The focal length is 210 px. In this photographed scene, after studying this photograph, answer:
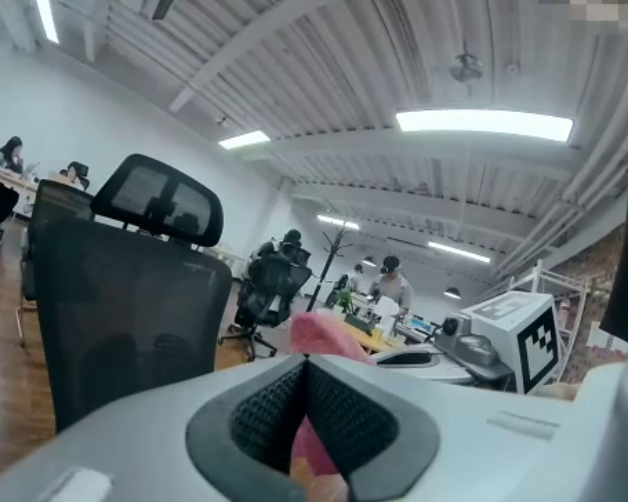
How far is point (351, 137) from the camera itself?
8.114ft

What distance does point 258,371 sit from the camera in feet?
0.279

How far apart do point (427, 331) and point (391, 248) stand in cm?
204.2

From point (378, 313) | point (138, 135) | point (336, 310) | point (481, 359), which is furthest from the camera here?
point (138, 135)

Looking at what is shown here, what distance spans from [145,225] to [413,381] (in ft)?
1.944

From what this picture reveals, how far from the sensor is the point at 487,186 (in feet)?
7.315

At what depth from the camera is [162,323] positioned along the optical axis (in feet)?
1.388

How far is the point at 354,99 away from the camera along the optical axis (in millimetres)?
1944

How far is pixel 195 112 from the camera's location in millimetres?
2937

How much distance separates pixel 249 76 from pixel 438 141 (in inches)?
88.37

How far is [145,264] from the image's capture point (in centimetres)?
40.6

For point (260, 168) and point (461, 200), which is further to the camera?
point (260, 168)

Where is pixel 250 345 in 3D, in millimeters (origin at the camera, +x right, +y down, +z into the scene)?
(-674, 1016, 2041)

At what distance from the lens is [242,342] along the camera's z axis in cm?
212.4

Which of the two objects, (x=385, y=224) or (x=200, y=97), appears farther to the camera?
(x=385, y=224)

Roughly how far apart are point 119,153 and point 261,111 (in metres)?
2.355

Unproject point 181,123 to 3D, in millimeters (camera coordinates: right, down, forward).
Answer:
(-2308, -2293, 2954)

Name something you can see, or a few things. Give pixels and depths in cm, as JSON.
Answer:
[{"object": "pink cloth", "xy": [327, 337], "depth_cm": 16.7}]
